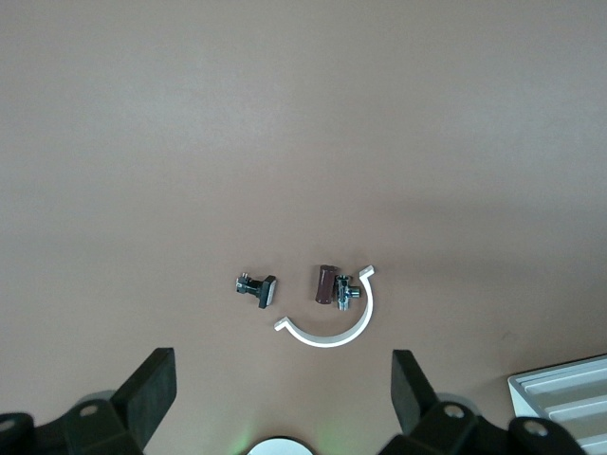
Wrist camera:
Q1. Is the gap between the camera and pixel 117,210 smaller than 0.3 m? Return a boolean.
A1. False

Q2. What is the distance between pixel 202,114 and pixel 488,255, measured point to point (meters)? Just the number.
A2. 0.524

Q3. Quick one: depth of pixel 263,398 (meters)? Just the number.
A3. 0.691

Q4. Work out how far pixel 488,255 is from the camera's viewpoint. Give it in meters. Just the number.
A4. 0.613

